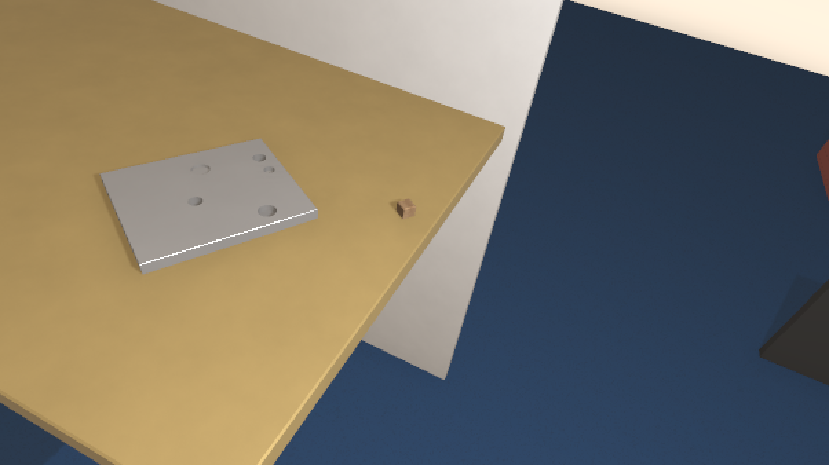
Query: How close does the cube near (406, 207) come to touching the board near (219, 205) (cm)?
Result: 9 centimeters
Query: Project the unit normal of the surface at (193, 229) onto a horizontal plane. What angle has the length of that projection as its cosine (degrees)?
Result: 90 degrees
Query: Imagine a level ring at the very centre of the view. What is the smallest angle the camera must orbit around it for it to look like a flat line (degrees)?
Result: 42 degrees
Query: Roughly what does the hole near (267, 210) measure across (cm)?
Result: 2 centimeters
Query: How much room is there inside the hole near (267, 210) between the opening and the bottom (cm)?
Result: 1 centimeter
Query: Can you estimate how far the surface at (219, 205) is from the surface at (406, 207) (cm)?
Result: 21 centimeters
